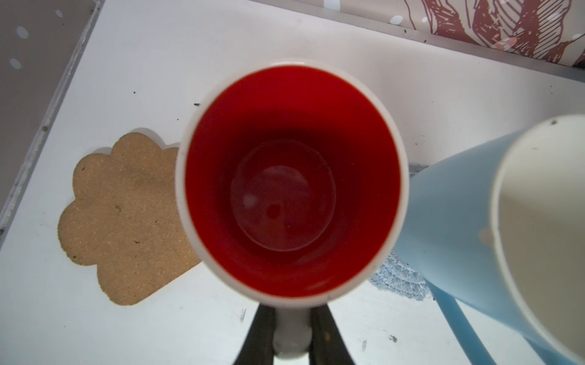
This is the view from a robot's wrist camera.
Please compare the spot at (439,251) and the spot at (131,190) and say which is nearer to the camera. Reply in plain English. I'd say the spot at (439,251).
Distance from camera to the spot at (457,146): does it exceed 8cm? Yes
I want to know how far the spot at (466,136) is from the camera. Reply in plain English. The depth is 19.3cm.
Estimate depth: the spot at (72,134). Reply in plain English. Approximately 18.1cm.
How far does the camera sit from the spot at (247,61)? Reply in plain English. Roughly 19.7cm from the viewpoint.
